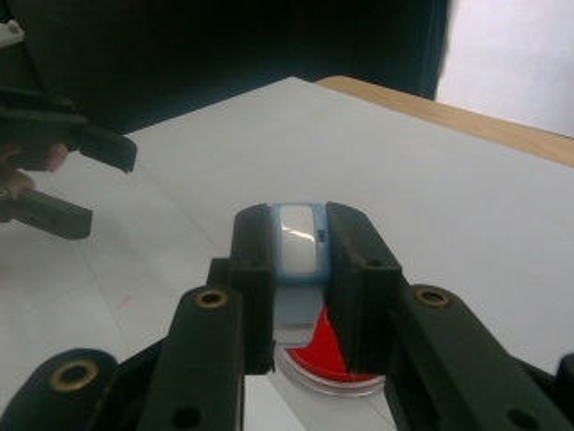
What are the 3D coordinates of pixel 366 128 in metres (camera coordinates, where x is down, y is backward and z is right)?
(-0.101, -0.460, 0.092)

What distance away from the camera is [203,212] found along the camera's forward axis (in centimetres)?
35.1

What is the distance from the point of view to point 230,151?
441 millimetres

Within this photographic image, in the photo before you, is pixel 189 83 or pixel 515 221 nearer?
pixel 515 221

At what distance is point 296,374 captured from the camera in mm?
220

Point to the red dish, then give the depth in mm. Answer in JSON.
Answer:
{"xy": [330, 360], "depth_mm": 213}

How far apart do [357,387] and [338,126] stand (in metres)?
0.331

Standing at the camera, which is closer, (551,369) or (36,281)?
(551,369)

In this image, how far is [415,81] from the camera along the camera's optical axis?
130.0 centimetres

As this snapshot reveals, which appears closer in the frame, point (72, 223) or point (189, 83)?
point (72, 223)

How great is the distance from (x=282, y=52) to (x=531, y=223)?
3.885 ft

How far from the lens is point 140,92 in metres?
1.164

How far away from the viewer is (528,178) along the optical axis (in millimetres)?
356

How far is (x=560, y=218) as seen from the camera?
0.311m

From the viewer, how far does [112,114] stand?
1.151 metres

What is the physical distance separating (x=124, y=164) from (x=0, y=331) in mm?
144

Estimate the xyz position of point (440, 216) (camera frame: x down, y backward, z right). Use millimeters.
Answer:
(1, -323, 123)

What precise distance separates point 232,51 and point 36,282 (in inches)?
43.92
